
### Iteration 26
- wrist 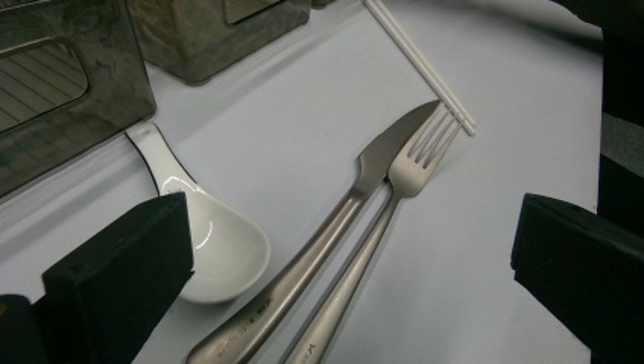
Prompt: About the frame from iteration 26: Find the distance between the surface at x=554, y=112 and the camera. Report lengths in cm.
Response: ~26.3 cm

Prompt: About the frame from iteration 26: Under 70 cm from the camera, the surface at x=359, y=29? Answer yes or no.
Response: yes


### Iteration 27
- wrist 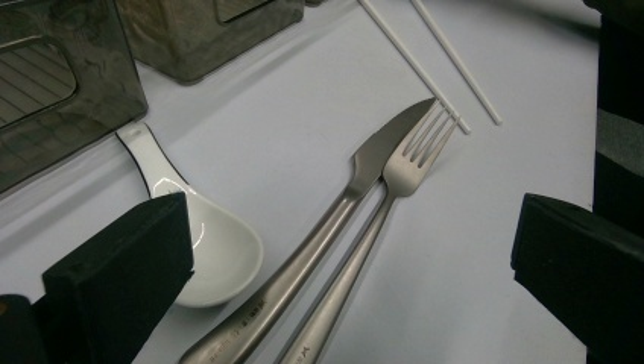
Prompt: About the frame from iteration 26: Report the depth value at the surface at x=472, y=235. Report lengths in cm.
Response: ~17.9 cm

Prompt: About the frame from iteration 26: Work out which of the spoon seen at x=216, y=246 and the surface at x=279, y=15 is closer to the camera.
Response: the spoon seen at x=216, y=246

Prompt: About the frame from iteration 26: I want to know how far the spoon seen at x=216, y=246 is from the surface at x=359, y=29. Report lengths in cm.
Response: ~25.4 cm

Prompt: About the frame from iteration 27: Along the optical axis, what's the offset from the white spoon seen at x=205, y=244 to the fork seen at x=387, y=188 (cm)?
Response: ~3.0 cm

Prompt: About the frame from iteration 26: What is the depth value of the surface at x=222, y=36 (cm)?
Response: ~22.9 cm

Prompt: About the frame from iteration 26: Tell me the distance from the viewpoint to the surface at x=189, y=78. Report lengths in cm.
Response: ~22.9 cm

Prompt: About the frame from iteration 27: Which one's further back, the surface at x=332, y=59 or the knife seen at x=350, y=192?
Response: the surface at x=332, y=59

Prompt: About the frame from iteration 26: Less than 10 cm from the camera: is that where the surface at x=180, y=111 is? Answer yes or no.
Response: no

